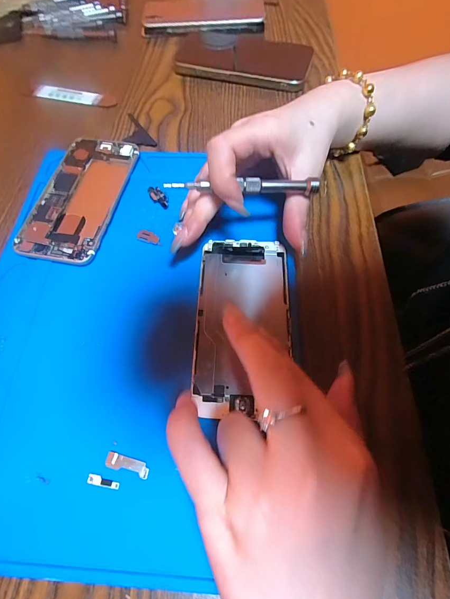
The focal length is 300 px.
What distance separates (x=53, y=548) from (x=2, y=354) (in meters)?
0.124

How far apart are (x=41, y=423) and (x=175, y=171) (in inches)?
9.15

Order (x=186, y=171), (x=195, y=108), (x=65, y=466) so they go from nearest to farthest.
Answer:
(x=65, y=466)
(x=186, y=171)
(x=195, y=108)

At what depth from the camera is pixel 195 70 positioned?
36.0cm

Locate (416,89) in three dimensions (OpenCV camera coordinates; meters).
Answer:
(0.160, -0.172, 0.280)

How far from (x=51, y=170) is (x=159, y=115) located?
0.416ft

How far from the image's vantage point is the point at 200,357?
7.55 inches

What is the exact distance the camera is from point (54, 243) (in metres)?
0.238

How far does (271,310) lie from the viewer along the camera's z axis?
0.685 feet

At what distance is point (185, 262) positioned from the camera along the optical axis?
23.3 cm

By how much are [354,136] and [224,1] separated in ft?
1.055

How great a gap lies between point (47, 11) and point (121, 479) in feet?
1.916

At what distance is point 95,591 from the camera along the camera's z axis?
0.433 ft

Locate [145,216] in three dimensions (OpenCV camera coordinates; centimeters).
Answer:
(-6.8, -6.6, 25.8)

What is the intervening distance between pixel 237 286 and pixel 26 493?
0.180 m

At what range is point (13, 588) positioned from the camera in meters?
0.134

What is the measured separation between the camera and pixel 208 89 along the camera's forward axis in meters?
0.355

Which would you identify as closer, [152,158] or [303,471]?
[303,471]

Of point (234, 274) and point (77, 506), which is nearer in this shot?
point (77, 506)

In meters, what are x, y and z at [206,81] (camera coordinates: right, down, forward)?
(-0.022, -0.237, 0.361)

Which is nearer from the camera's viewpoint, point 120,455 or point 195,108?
point 120,455

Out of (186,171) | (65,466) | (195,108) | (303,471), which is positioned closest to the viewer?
(303,471)

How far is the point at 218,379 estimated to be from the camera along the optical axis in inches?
7.27
